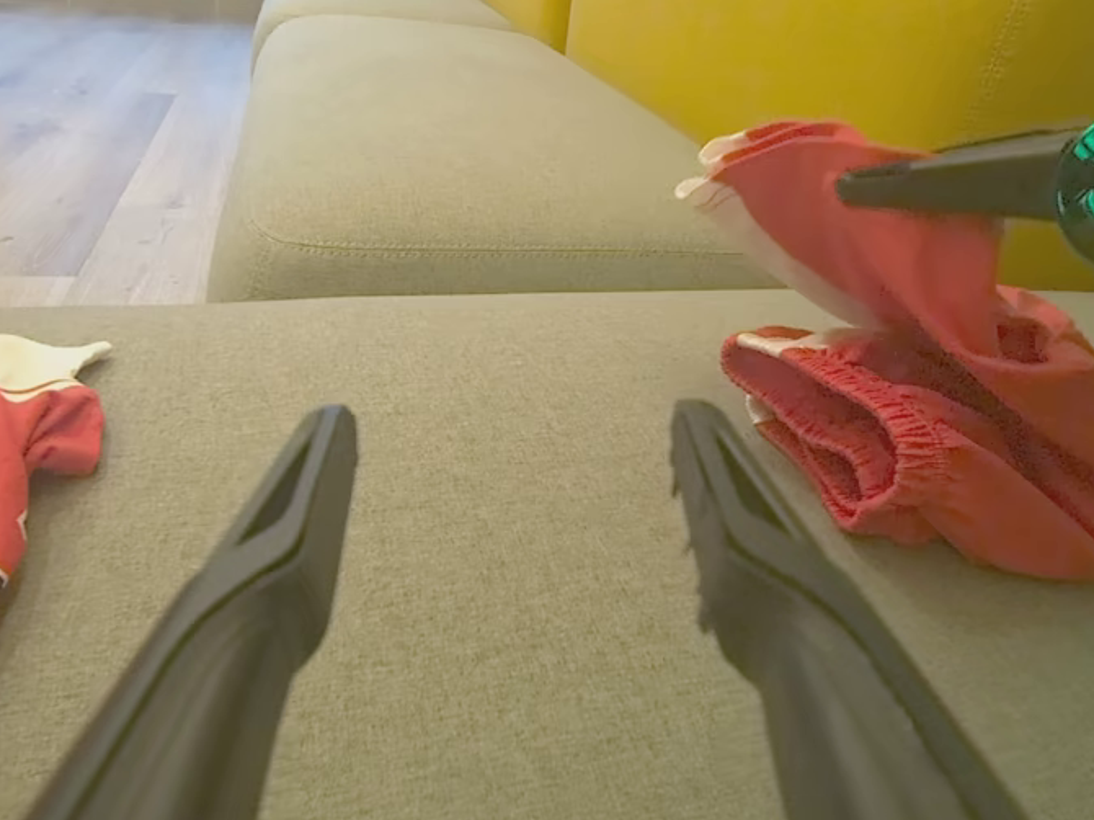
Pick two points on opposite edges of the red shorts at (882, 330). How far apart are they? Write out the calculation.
True span ≈ 21.1 cm
Endpoints: (735, 135), (1071, 580)
Span in the image = sqrt((1071 - 735)^2 + (580 - 135)^2) = 558 px
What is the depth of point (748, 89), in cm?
96.7
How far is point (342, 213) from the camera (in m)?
0.659
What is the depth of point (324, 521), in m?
0.087
